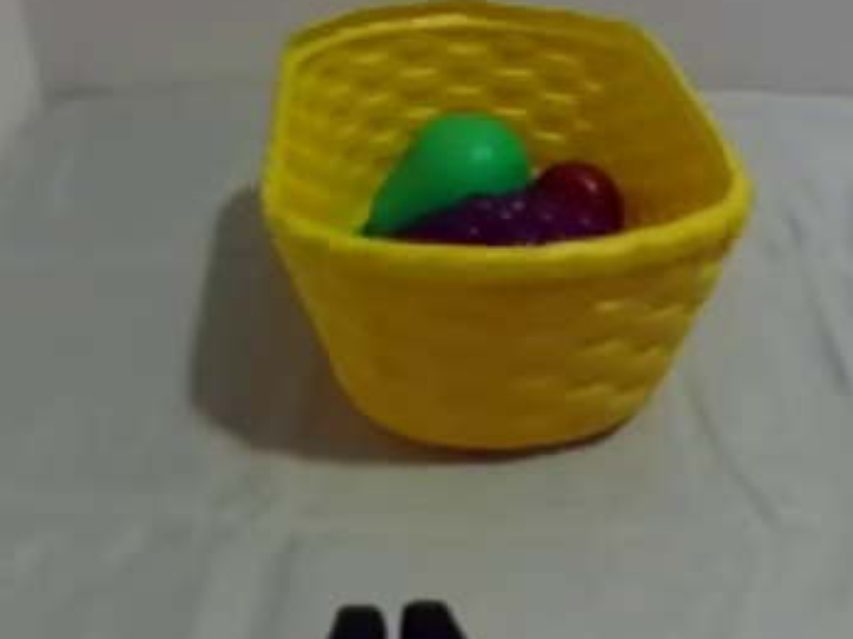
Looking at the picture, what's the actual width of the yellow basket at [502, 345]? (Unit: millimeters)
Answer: Best guess: 173 millimeters.
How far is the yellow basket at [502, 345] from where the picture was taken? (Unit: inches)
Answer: Looks like 13.3 inches.
